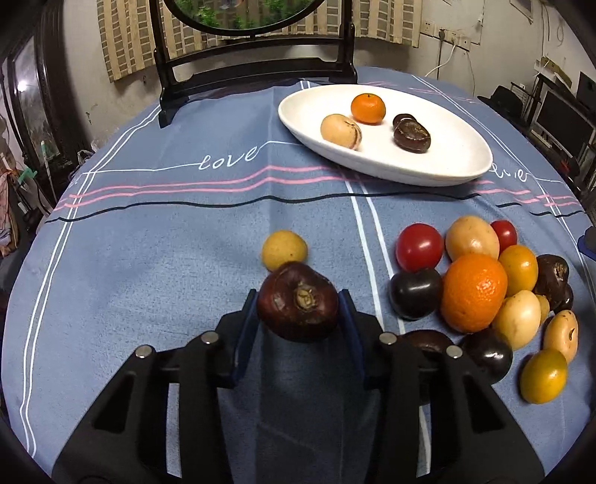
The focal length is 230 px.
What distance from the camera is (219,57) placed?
0.76 meters

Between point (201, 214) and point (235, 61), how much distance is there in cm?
101.5

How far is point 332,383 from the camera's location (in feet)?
0.30

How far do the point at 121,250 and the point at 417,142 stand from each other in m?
0.29

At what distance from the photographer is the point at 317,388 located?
9.0 cm

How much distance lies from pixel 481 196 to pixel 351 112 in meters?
0.20

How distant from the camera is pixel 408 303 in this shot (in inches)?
4.20

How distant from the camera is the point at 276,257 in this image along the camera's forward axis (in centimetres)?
12.4

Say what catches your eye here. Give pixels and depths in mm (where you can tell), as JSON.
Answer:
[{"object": "white plate", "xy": [447, 164], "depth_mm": 201}, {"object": "dark brown water chestnut", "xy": [298, 302]}, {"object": "blue-clothed desk", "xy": [167, 242], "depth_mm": 143}, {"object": "small yellow fruit", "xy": [284, 249], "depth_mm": 124}]

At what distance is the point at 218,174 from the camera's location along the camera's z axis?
196 mm

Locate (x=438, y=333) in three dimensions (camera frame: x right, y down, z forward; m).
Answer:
(0.071, 0.049, 0.092)

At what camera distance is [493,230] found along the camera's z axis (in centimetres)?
11.9

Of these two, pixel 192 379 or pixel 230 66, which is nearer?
pixel 192 379

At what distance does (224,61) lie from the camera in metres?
0.78

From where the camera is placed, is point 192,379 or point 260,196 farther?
point 260,196

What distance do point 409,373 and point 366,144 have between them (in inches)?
8.68

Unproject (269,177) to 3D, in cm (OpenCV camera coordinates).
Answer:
(-2.2, -4.7, 17.8)

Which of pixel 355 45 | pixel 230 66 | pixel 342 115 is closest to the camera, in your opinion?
pixel 342 115
